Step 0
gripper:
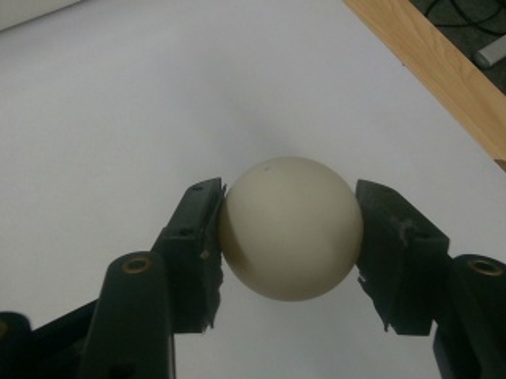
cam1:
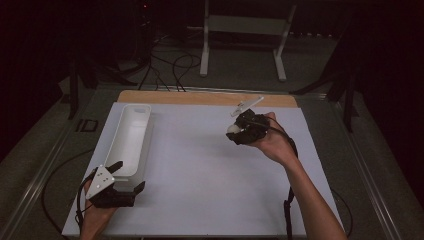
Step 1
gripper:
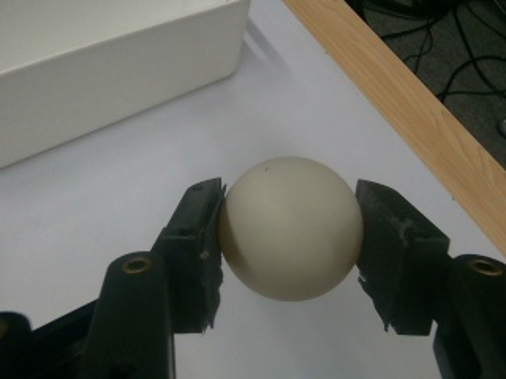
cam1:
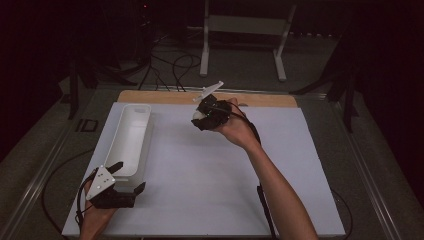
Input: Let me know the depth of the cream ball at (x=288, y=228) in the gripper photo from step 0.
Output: 8.2 centimeters
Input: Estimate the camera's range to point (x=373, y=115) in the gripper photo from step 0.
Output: 32.4 centimeters
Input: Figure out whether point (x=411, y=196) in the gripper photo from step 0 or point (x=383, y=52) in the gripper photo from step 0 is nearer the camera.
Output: point (x=411, y=196) in the gripper photo from step 0
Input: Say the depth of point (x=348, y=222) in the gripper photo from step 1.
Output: 8.7 centimeters
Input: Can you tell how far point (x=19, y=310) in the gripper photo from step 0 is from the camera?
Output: 22.6 centimeters
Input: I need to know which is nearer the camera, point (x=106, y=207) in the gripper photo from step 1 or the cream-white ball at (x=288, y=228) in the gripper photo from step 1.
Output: the cream-white ball at (x=288, y=228) in the gripper photo from step 1
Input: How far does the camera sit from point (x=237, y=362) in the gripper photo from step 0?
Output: 23.6 centimeters
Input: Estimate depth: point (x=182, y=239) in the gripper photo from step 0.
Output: 7.4 centimeters
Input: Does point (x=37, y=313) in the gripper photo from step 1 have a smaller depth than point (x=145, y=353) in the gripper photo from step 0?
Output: nope
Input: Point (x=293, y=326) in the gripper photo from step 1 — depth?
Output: 25.8 centimeters
